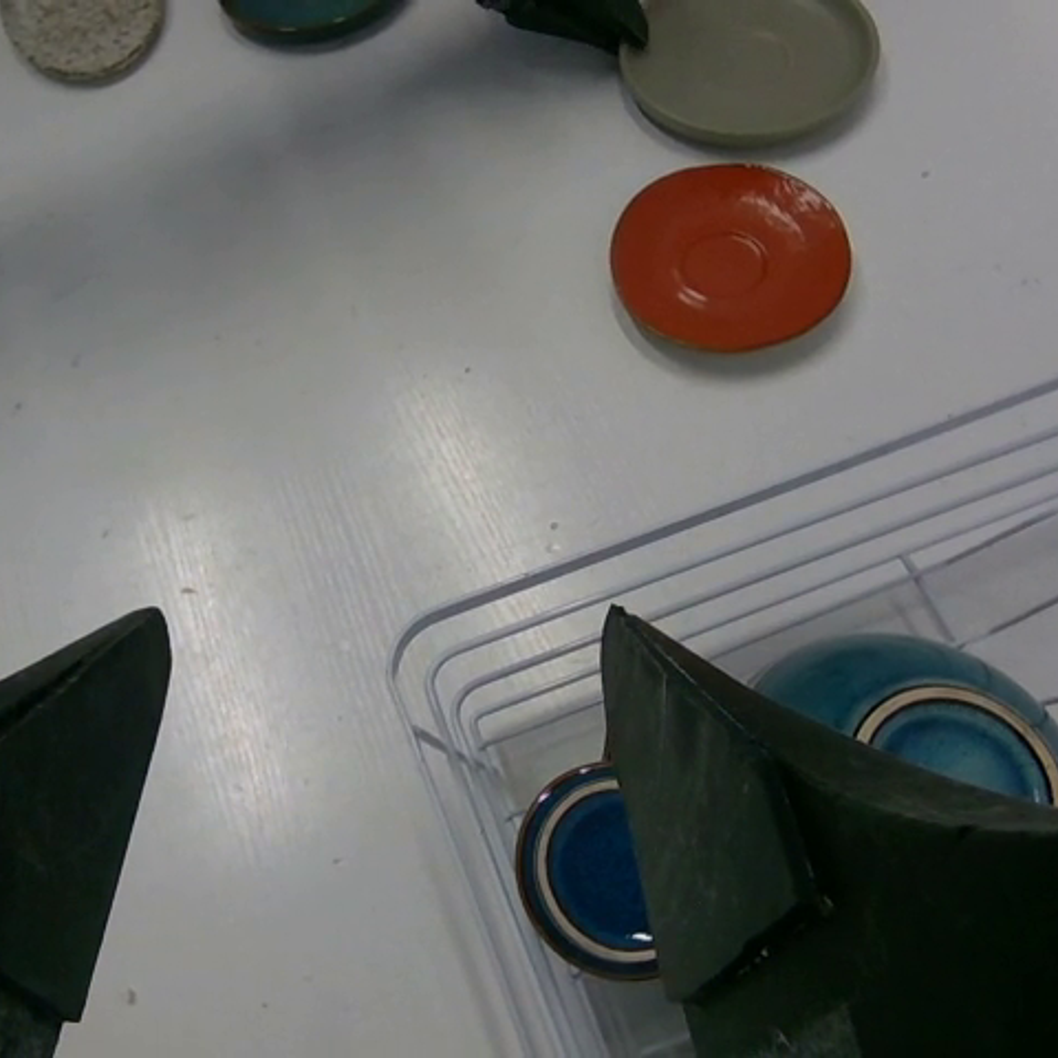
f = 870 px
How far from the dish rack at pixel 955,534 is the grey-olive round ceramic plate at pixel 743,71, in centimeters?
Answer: 30.0 cm
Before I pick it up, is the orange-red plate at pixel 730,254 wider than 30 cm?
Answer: no
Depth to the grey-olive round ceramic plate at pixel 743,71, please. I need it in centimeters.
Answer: 50.3 cm
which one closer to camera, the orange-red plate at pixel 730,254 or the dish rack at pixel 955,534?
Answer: the dish rack
